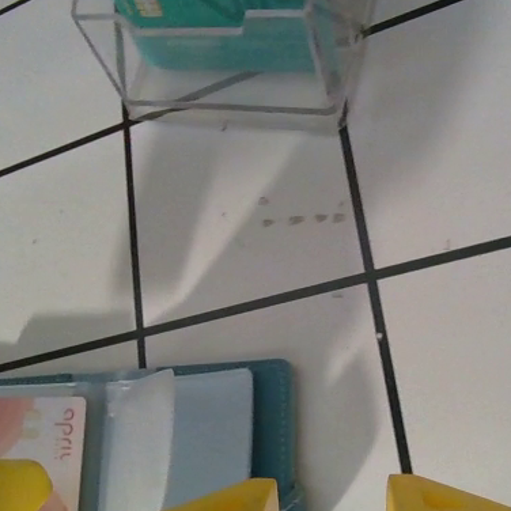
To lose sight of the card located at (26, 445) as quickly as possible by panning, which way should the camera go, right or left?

Right.

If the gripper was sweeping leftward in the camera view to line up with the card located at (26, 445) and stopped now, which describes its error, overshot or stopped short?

Stopped short.

